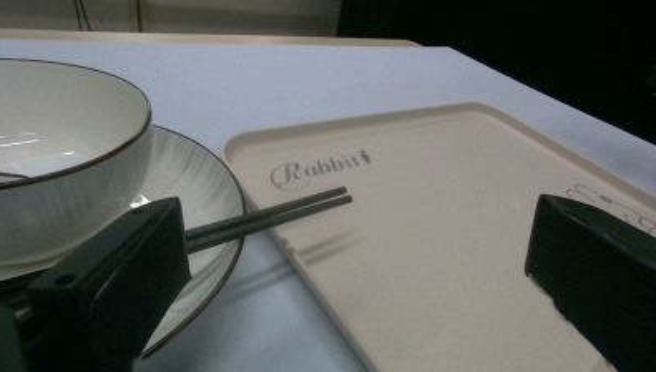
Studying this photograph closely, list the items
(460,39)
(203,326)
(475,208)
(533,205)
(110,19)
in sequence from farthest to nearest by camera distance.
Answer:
(110,19) → (460,39) → (533,205) → (475,208) → (203,326)

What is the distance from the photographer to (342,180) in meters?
0.285

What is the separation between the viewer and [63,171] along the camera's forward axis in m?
0.122

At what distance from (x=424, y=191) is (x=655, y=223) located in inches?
9.31

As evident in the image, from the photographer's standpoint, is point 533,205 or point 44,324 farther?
point 533,205

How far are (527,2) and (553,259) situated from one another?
110.4 centimetres

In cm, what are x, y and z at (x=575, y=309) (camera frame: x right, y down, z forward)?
(5.3, 2.7, 7.8)

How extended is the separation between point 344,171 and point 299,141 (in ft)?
0.168

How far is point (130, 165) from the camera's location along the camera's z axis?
0.150 metres

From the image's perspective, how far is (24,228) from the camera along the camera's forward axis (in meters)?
0.124

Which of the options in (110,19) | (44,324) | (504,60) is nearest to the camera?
(44,324)

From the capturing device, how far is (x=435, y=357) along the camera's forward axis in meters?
0.183

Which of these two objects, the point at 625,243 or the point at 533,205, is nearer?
the point at 625,243

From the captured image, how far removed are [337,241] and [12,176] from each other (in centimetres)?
17.7

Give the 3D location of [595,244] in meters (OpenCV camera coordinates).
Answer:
(0.054, 0.012, 0.073)

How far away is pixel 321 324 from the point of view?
0.185 meters

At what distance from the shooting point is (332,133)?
0.339 meters

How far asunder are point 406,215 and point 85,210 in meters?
0.202

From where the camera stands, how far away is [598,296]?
0.073m

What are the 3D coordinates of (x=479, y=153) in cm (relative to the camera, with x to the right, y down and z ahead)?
(15.7, -3.4, 37.7)

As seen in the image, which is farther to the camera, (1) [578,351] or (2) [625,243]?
(1) [578,351]

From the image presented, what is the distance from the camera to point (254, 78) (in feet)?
1.332

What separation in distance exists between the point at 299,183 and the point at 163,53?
10.21 inches
